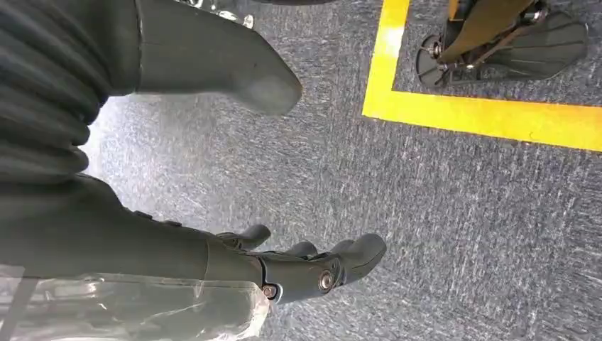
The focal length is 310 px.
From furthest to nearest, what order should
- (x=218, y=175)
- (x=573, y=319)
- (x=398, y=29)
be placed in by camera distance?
(x=218, y=175)
(x=398, y=29)
(x=573, y=319)

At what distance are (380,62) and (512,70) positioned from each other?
245mm

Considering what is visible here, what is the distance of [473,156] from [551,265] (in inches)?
7.93

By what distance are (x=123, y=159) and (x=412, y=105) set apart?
155.8 centimetres

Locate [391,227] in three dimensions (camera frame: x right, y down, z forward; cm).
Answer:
(18.8, 11.5, 64.1)

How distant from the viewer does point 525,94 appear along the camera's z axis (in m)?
0.481

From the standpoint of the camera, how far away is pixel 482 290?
531 millimetres

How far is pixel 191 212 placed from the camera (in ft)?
3.875

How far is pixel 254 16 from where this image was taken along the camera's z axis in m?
0.884

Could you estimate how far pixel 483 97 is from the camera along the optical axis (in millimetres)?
519

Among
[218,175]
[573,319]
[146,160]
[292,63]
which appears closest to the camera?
[573,319]

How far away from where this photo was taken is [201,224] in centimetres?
113.3

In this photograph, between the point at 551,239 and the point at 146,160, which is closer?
the point at 551,239

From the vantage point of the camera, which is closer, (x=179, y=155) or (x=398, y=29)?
(x=398, y=29)

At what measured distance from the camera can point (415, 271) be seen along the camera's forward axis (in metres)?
0.610

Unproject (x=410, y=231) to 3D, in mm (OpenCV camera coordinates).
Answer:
(219, 117, 615)

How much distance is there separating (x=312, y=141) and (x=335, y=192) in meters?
0.142

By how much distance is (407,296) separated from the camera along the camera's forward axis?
623 mm

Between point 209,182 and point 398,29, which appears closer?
point 398,29

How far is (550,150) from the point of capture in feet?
1.516

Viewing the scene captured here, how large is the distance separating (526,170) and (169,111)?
4.012ft

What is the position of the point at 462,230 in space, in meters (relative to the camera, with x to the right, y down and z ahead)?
(0.289, 0.104, 0.549)

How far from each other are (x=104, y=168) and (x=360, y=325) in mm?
1796
